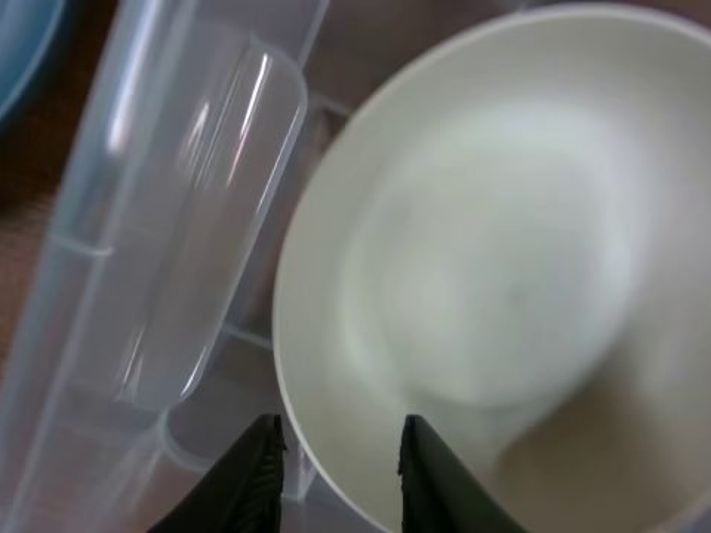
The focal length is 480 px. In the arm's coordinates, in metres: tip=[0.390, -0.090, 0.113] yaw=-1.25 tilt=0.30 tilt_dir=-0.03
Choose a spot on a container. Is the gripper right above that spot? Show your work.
Container: pixel (234, 79)
Spot straight below the gripper: (315, 295)
Gap right in the picture ~ -0.032 m
Gap up in the picture ~ 0.091 m
Picture right, in the arm's axes = (cos(yaw), sin(yaw)) = (cos(-1.25), sin(-1.25)) = (0.315, -0.949)
Picture up, in the arm's axes = (-sin(yaw), cos(yaw)) = (0.949, 0.315)
Move = gap right * picture right + gap up * picture up = -0.032 * (0.315, -0.949) + 0.091 * (0.949, 0.315) = (0.076, 0.059) m
New position = tip + move = (0.390, -0.090) + (0.076, 0.059) = (0.466, -0.031) m
Length of the move = sqrt(0.076**2 + 0.059**2) = 0.096 m
Lined up (within 0.02 m)? 0.096 >= 0.02, so no
